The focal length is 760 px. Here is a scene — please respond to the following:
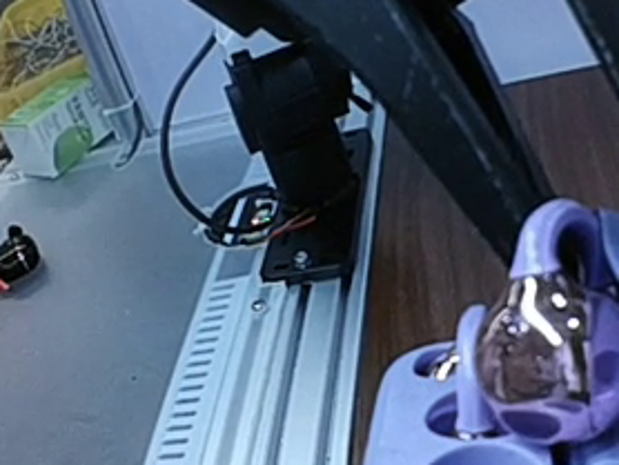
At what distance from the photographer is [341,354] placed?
46.2 cm

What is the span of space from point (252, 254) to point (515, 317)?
0.51 meters

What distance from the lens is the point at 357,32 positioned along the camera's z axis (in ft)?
0.30

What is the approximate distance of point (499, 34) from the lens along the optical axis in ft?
2.26

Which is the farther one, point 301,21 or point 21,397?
point 21,397

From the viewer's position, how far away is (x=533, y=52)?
0.69 m

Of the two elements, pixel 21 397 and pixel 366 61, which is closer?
pixel 366 61

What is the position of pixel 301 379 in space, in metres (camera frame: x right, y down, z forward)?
(-0.006, 0.089, 0.455)

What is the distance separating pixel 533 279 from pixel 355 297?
0.43 m

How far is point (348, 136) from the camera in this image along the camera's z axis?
673 mm

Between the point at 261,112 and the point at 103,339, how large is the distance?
207 mm

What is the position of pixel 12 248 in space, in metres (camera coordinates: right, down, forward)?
(-0.281, 0.020, 0.678)

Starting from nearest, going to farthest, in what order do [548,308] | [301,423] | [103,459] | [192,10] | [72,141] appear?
[548,308] → [301,423] → [103,459] → [192,10] → [72,141]

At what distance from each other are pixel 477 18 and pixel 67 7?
0.43 meters

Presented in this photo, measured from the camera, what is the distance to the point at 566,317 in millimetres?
76

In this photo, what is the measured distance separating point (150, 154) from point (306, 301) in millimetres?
357

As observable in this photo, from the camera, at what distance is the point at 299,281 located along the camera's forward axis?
53.4cm

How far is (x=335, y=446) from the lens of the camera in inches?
15.92

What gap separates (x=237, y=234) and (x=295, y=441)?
0.23m

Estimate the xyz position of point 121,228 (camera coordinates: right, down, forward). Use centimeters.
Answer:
(-17.5, -0.1, 68.9)

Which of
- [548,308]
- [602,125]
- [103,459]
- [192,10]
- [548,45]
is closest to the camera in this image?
[548,308]

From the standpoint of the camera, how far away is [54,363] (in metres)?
0.55
